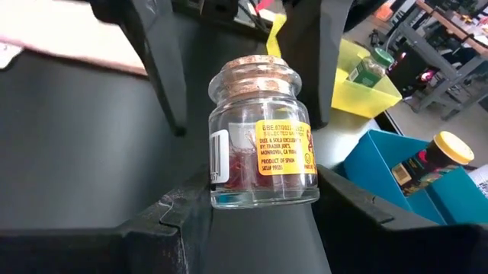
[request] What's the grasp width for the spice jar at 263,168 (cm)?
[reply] Probably around 3.6 centimeters.
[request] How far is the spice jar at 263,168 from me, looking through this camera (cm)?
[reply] Roughly 8.0 centimeters from the viewpoint.
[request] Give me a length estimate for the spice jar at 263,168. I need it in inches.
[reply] 2.1 inches end to end.
